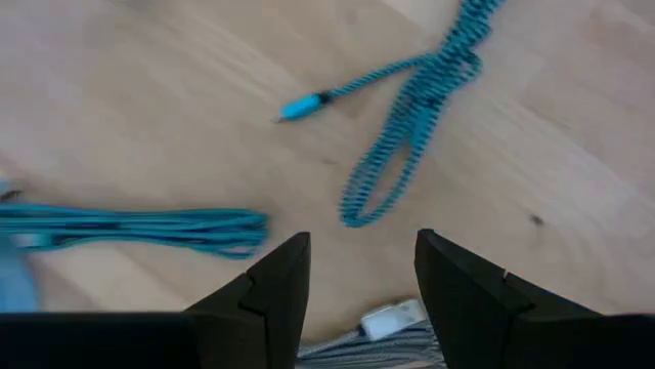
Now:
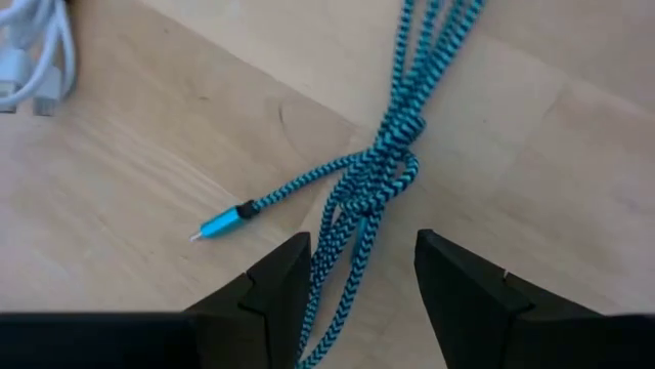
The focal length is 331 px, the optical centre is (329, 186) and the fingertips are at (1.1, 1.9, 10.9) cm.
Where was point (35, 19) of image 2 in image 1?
out of view
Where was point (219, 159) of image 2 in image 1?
[293, 50]
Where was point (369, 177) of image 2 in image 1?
[438, 72]
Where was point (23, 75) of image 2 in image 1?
out of view
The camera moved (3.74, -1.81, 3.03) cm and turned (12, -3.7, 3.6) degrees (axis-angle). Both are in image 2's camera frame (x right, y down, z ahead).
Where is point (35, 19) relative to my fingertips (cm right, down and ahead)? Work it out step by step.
Match in image 1: out of view, so can't triangulate
Depth ≈ 14.3 cm
Right of the camera ≈ -12.9 cm
Down from the camera ≈ -7.3 cm
From the fingertips = (right, down, depth) - fingertips = (-12.9, -7.3, 14.3) - (1.1, 1.9, 10.9) = (-14.0, -9.2, 3.4) cm
Between the fingers? no
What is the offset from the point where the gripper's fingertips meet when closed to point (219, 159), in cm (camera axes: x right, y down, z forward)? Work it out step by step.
Match in image 1: (293, 50)
Lens distortion: small
Corrected for the turn = (293, 50) rotated by (-12, 3.7, -3.6) degrees = (310, 128)
Shift in x = 310 - 219 = 91 px
Pixels from centre = 310 - 329 = -19 px
Depth = (focal length * move right - pixels from centre * move ahead) / shift = (331 * 3.74 - (-19) * 3.03) / 91 = (1237.94 - (-57.57)) / 91 = 1295.51 / 91 = 14.2 cm
Right of the camera = (x - centre x) * depth / focal length = (219 - 329) * 14.2 / 331 = -4.7 cm
Down from the camera = (y - centre y) * depth / focal length = (159 - 186) * 14.2 / 331 = -1.2 cm
From the fingertips = (right, down, depth) - fingertips = (-4.7, -1.2, 14.2) - (1.1, 1.9, 10.9) = (-5.8, -3.1, 3.3) cm
Between the fingers? no
